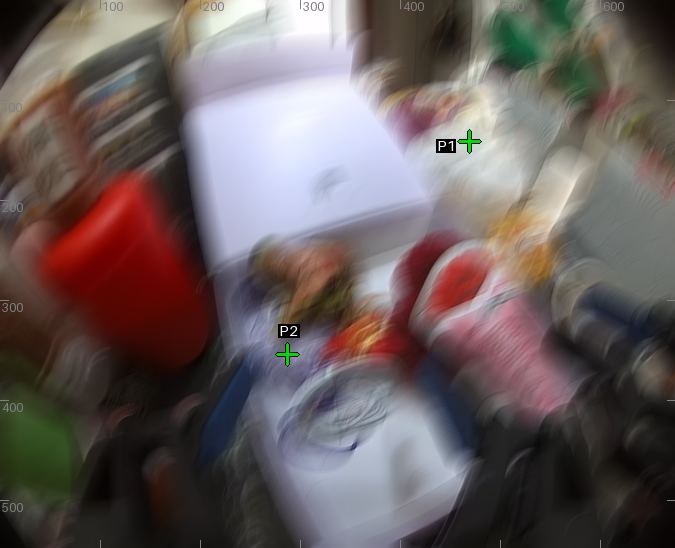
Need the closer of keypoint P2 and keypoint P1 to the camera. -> Closer: keypoint P2
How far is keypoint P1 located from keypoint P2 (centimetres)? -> roughly 30.1cm
